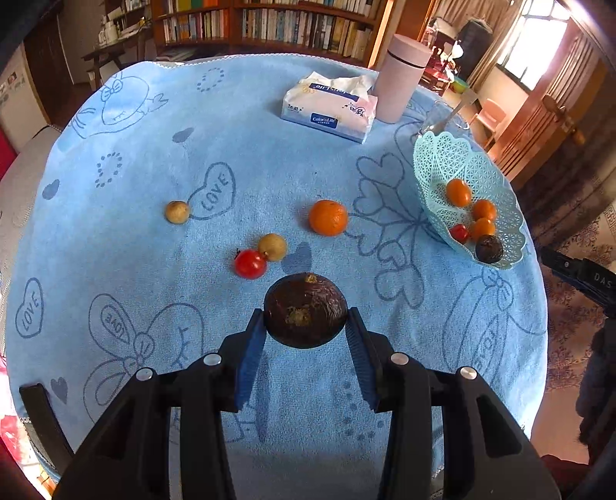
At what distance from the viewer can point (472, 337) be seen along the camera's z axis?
222 mm

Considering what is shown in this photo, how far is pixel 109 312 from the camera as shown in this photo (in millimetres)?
182

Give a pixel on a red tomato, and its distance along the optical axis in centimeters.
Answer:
[250, 264], 20.5 centimeters

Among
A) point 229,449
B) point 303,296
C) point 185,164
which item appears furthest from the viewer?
point 185,164

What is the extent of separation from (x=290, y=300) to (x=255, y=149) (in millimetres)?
239

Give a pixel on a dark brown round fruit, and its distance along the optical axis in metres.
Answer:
(305,309), 0.109 metres

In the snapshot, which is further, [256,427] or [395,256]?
[395,256]

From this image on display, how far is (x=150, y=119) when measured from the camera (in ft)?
0.951

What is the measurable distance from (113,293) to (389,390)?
266mm

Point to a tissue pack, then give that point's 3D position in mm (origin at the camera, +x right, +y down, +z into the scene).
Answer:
[327,105], at (30, -201, 275)

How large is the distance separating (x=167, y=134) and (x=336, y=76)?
0.331 meters

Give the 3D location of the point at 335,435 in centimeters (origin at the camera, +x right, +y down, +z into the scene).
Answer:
(2.7, 16.6, 16.8)

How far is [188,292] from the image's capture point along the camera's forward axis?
0.207m

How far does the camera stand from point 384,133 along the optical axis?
1.078 feet

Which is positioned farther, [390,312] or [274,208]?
[274,208]

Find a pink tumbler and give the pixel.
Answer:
(400,77)

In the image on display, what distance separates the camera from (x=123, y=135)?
0.261 m

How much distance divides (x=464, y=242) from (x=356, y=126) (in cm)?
21.2

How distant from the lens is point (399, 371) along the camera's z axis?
0.066m

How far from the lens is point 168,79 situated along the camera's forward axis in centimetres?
31.9

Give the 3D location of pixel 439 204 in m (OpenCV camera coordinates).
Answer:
(0.187, -0.070, 0.289)
